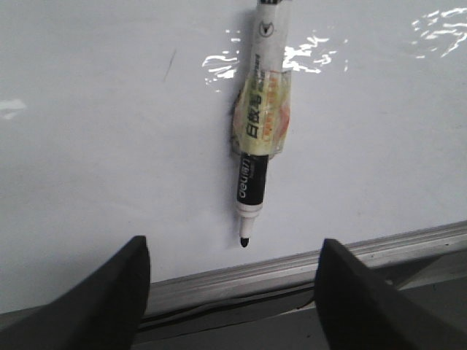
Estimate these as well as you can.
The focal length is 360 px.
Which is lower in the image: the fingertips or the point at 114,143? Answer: The fingertips.
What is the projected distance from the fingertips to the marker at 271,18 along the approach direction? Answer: 6.8cm.
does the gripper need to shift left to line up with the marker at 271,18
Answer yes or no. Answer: No.
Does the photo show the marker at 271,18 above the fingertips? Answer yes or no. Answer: Yes.
